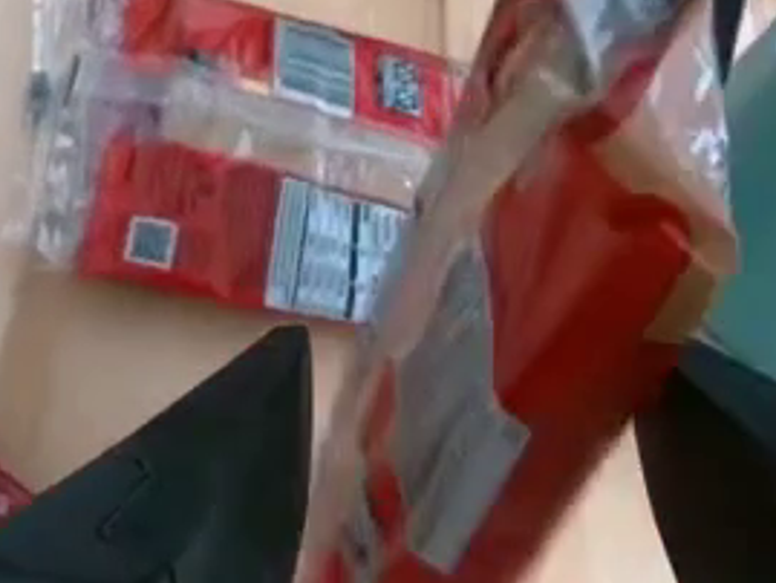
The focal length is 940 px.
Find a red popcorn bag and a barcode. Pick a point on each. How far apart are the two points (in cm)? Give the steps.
Red popcorn bag: pixel (237, 125), depth ≈ 28.7 cm
Barcode: pixel (315, 53), depth ≈ 31.5 cm
Offset across the image ≈ 3.4 cm
Depth offset = 31.5 − 28.7 = 2.8 cm
Straight-line distance = √(offset across the image² + depth offset²) = √(3.4² + 2.8²) = 4.4 cm
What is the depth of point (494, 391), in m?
0.091
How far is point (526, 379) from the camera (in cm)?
8.9
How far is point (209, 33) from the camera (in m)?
0.302
